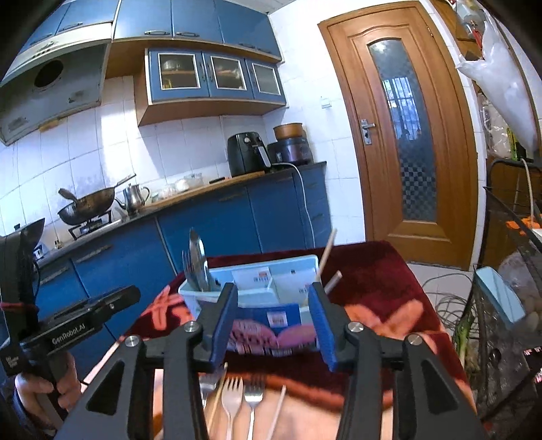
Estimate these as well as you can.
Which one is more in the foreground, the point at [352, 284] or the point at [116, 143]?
The point at [352, 284]

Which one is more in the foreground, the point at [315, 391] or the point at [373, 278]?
The point at [315, 391]

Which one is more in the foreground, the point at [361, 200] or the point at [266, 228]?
The point at [266, 228]

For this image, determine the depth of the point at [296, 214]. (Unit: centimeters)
Around 129.8 cm

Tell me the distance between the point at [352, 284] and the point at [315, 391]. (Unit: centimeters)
Around 22.0 cm

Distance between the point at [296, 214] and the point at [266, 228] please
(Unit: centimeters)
Around 27.3 cm

